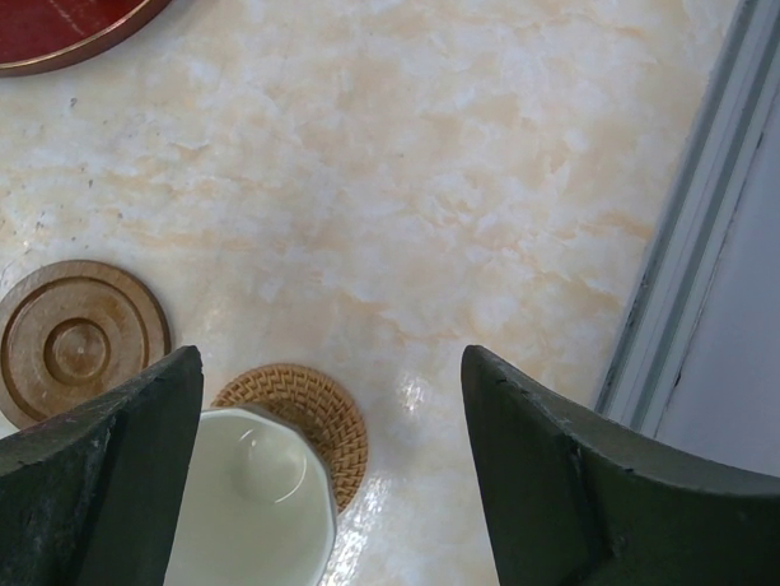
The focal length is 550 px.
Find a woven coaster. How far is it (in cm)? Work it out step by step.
Location: (317, 413)
Edge pixels: (248, 371), (365, 469)
Apparent size = sqrt((365 - 248)^2 + (469 - 371)^2) = 153 px
Physical size ≈ 9.1 cm
Distance = focal length * physical size / apparent size = 550 * 9.1 / 153 = 32.7 cm
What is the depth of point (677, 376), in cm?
35.3
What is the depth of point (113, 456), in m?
0.089
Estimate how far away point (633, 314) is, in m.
0.344
